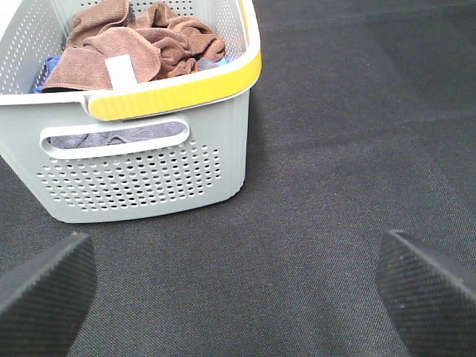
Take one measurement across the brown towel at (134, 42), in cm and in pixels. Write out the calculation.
Real span ≈ 23.1 cm
Edge pixels: (66, 46), (222, 39)
Apparent span = √((222 − 66)² + (46 − 39)²) = 156 px
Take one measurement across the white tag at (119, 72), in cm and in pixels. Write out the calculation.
Real span ≈ 2.5 cm
Edge pixels: (109, 75), (132, 69)
Apparent span = √((132 − 109)² + (75 − 69)²) = 24 px
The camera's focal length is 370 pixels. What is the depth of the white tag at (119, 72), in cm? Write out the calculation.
Depth = focal length × real span / apparent span = 370 × 2.5 / 24 = 38.5 cm
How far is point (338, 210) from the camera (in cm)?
42.6
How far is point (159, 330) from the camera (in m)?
0.346
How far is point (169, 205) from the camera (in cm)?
40.9
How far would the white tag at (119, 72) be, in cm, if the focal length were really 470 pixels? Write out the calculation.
Depth = focal length × real span / apparent span = 470 × 2.5 / 24 = 49.0 cm
